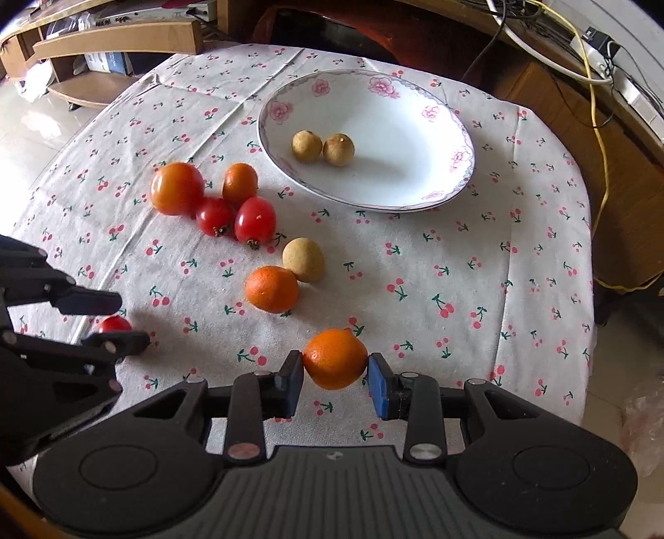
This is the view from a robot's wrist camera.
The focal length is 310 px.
The z-distance from the camera to the pale tan round fruit at pixel 304,259 is 193 millimetres.
The depth of the white plate at pixel 415,178 is 244 millimetres.
The distance from the camera to the tablecloth at pixel 415,257 is 227 millimetres.
